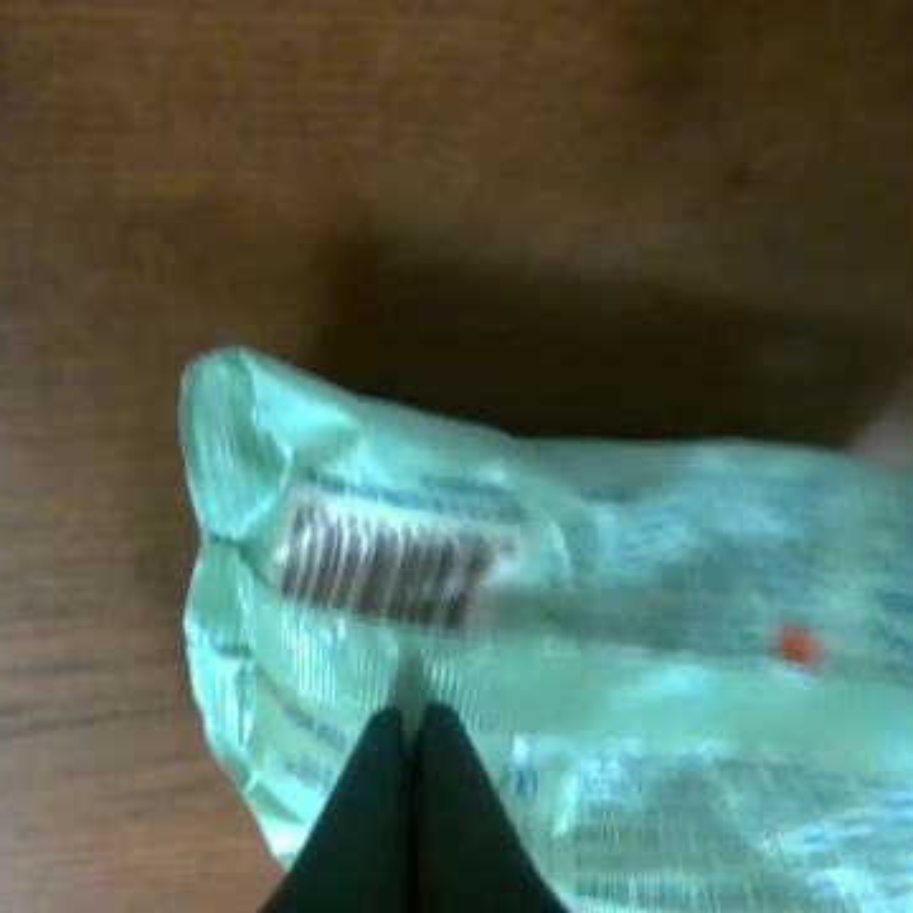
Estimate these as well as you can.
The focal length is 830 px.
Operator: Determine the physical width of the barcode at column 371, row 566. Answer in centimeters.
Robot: 1.2 cm
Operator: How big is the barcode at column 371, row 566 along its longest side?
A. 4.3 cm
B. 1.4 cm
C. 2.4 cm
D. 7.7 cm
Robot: C. 2.4 cm
